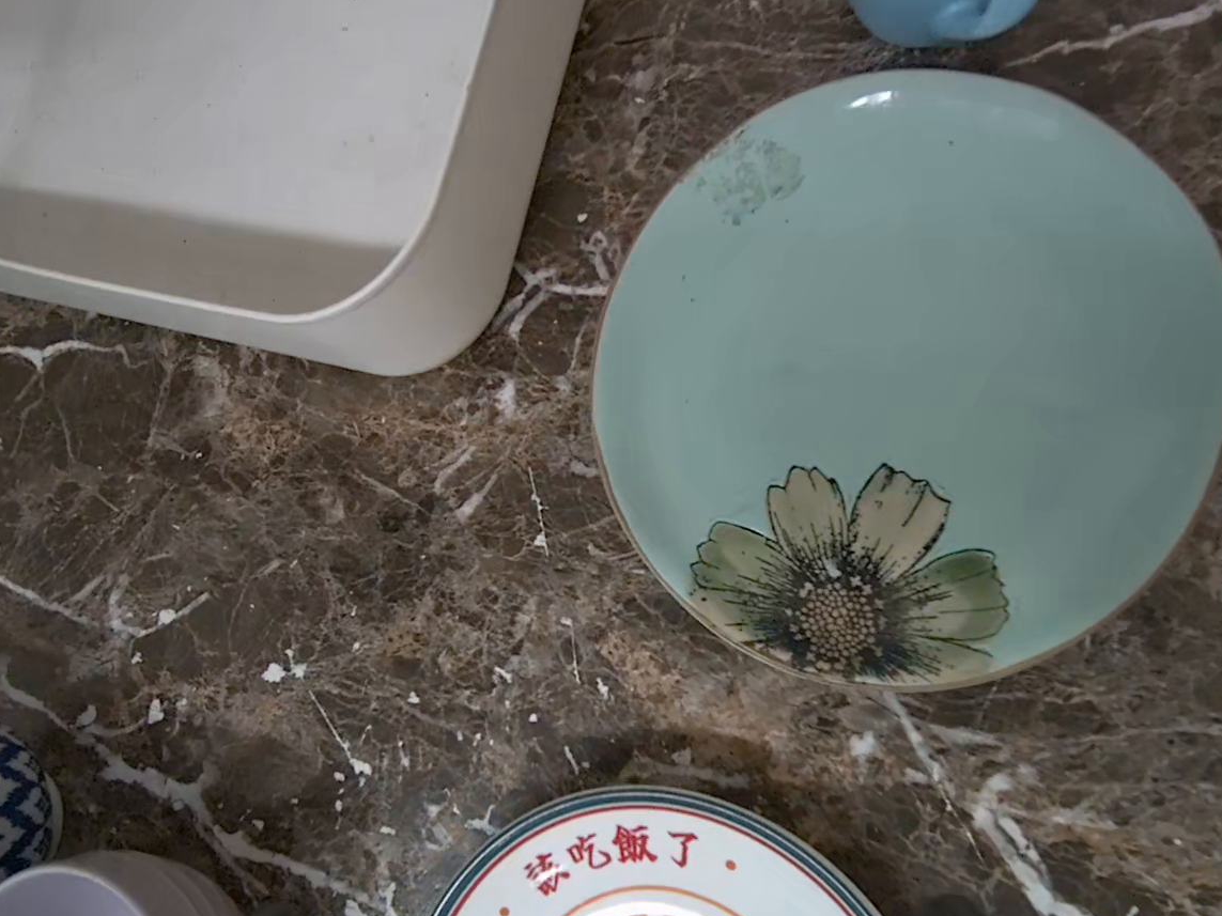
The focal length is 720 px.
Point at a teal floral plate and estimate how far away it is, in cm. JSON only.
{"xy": [916, 377], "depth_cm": 24.8}
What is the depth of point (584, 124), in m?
0.305
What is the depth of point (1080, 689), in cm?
22.8
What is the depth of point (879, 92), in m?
0.251
